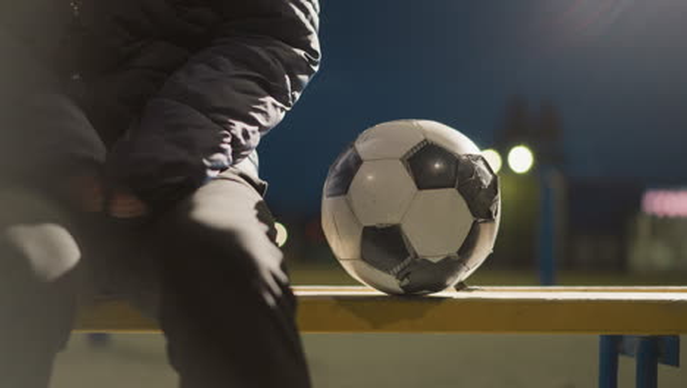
| the soccer ball at (411, 207) physical width | 22 cm |
| estimated depth of the soccer ball at (411, 207) | 141 cm |
